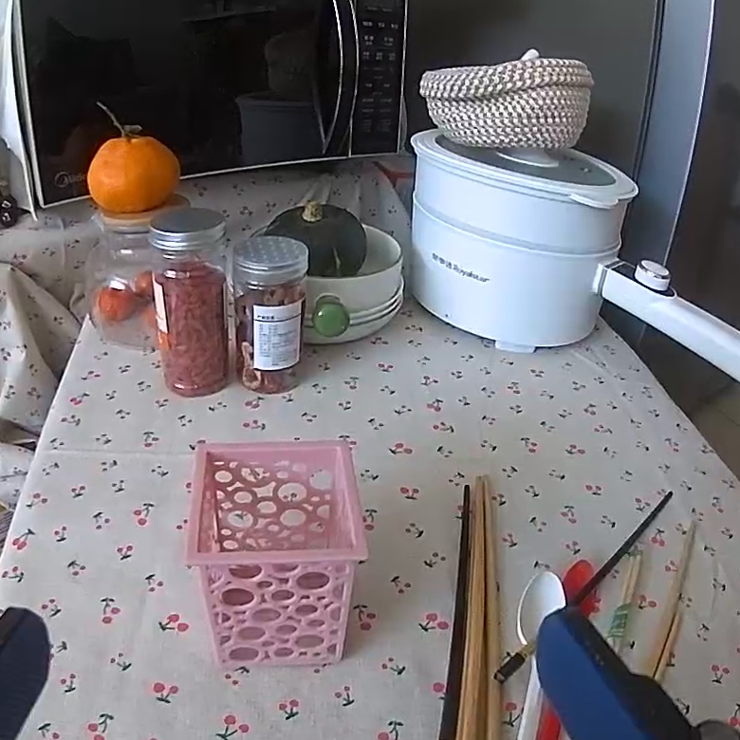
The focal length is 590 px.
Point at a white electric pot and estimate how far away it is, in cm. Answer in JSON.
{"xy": [513, 235], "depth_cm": 46.5}
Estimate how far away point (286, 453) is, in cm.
29.6
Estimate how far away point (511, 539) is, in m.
0.38
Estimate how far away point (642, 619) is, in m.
0.32
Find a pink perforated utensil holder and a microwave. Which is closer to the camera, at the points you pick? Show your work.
Pink perforated utensil holder: at (276, 518), depth ≈ 32.2 cm
Microwave: at (249, 64), depth ≈ 53.3 cm
Depths: 32.2 < 53.3
Closer: pink perforated utensil holder
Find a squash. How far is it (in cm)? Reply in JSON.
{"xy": [134, 172], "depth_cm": 44.9}
